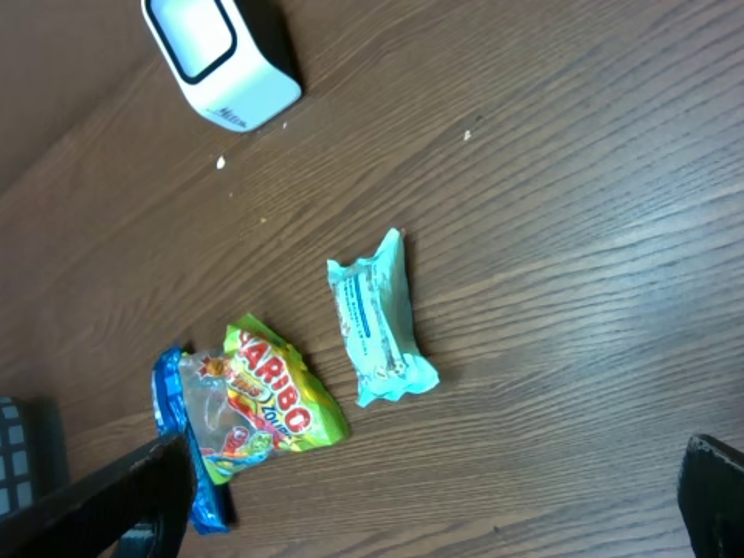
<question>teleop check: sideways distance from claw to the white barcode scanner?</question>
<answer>17.7 centimeters left</answer>
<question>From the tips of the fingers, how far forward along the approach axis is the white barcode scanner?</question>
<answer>37.7 centimeters</answer>
